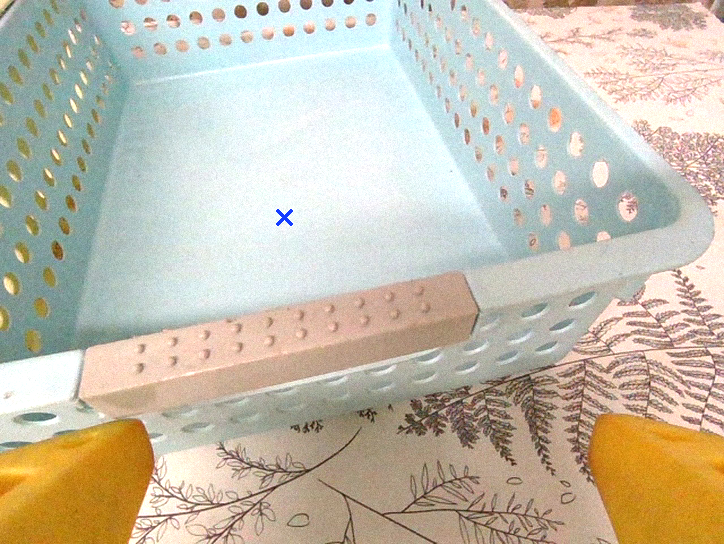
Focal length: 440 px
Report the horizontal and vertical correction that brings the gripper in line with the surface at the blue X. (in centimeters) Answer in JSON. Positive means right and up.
{"right_cm": -4.1, "up_cm": 0.2}
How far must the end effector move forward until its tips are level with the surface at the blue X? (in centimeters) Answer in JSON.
{"estimate_cm": 14.6}
